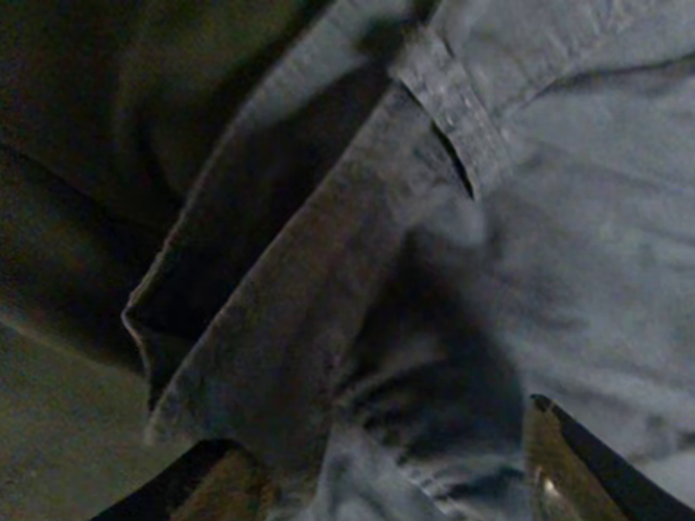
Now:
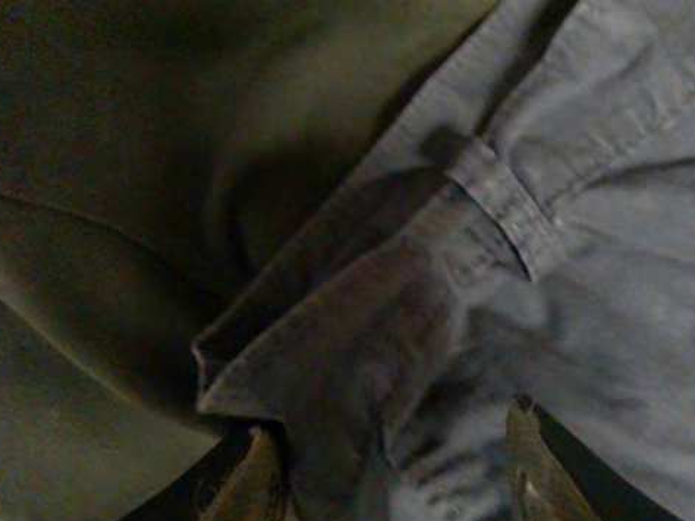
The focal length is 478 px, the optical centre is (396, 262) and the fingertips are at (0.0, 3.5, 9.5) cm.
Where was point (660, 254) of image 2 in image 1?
[609, 169]
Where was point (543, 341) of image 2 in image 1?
[482, 262]
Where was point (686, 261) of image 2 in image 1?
[636, 177]
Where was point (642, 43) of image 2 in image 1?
out of view
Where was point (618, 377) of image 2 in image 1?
[559, 299]
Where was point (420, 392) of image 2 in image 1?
[358, 324]
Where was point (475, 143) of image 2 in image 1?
[426, 35]
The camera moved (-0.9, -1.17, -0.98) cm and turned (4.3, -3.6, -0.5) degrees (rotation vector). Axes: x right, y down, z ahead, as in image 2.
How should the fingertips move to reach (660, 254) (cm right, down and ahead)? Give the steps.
In image 1: (609, 169)
Lens distortion: small
Without the rotation = (609, 169) rotated by (-4.3, 3.6, 0.5) degrees = (644, 206)
Disparity in y = 206 - 254 = -48 px
Pixels from centre = 206 - 262 = -56 px
Depth = (focal length · move down - pixels from centre · move ahead) / disparity = (478 · (-1.17) - (-56) · (-0.98)) / (-48) = (-559.26 - 54.88) / (-48) = -614.14 / (-48) = 12.8 cm
Right of the camera = (x - centre x) · depth / focal length = (660 - 396) · 12.8 / 478 = 7.1 cm
Down from the camera = (y - centre y) · depth / focal length = (254 - 262) · 12.8 / 478 = -0.2 cm
Offset = (right, down, depth) - fingertips = (7.1, -0.2, 12.8) - (0.0, 3.5, 9.5) = (7.1, -3.7, 3.3) cm
Would the fingertips close on that exact spot? no
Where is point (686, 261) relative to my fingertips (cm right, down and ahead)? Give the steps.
In image 1: (636, 177)
Lens distortion: small
Without the rotation = (636, 177) rotated by (-4.3, 3.6, 0.5) degrees = (673, 214)
Disparity in y = 214 - 261 = -47 px
Pixels from centre = 214 - 262 = -48 px
Depth = (focal length · move down - pixels from centre · move ahead) / disparity = (478 · (-1.17) - (-48) · (-0.98)) / (-47) = (-559.26 - 47.04) / (-47) = -606.3 / (-47) = 12.9 cm
Right of the camera = (x - centre x) · depth / focal length = (686 - 396) · 12.9 / 478 = 7.8 cm
Down from the camera = (y - centre y) · depth / focal length = (261 - 262) · 12.9 / 478 = 0.0 cm
Offset = (right, down, depth) - fingertips = (7.8, 0.0, 12.9) - (0.0, 3.5, 9.5) = (7.8, -3.5, 3.4) cm
Would the fingertips close on that exact spot? no
